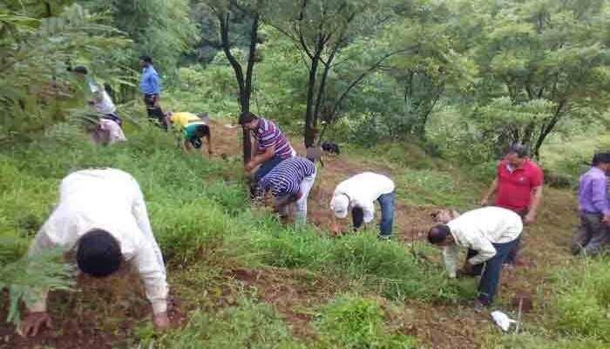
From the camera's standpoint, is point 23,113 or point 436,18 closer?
point 23,113

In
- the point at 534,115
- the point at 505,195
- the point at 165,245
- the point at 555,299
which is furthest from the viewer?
the point at 534,115

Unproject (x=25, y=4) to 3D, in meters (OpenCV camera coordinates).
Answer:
(-1.42, -0.86, 2.59)

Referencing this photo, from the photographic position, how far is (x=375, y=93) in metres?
12.7

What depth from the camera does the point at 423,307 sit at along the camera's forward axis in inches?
167

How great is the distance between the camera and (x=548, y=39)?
10039 millimetres

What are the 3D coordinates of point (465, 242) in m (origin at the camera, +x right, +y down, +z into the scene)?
(1.40, 0.60, 4.44)

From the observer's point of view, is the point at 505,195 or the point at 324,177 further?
the point at 324,177

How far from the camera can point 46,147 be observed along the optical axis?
2.69 m

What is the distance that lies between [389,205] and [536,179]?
62.9 inches

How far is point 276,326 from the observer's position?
338cm

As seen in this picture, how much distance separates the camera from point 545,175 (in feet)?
39.7

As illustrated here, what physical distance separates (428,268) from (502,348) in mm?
1168

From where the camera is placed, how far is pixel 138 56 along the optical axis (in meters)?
10.1

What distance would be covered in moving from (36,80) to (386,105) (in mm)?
10903

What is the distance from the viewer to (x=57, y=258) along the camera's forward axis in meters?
2.88

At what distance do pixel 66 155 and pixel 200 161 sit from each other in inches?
87.8

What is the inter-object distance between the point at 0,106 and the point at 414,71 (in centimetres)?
960

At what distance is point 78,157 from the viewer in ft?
18.4

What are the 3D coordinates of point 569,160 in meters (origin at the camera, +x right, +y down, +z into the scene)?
(5.56, -0.28, 10.73)

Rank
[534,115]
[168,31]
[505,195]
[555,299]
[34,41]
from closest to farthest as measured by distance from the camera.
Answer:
[34,41] → [555,299] → [505,195] → [534,115] → [168,31]

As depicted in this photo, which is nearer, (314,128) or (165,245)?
(165,245)

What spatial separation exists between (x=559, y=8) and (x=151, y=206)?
979 cm
